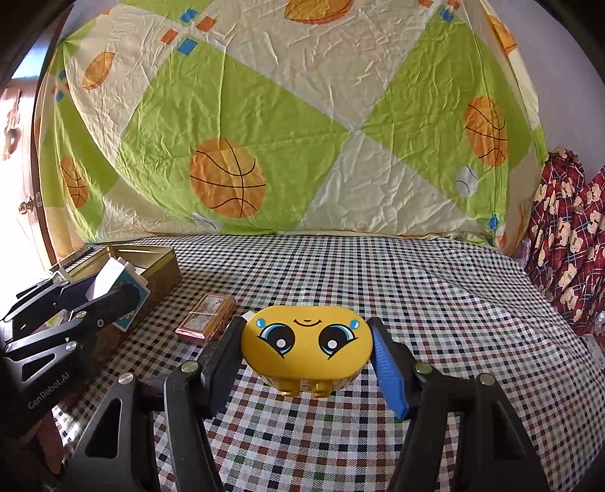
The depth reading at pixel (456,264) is 343 mm.
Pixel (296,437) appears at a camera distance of 131 mm.
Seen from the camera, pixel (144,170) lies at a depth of 390 mm.
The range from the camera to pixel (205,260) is 383 mm.
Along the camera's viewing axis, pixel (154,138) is 356 mm out.
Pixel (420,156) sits 368 mm from the camera.
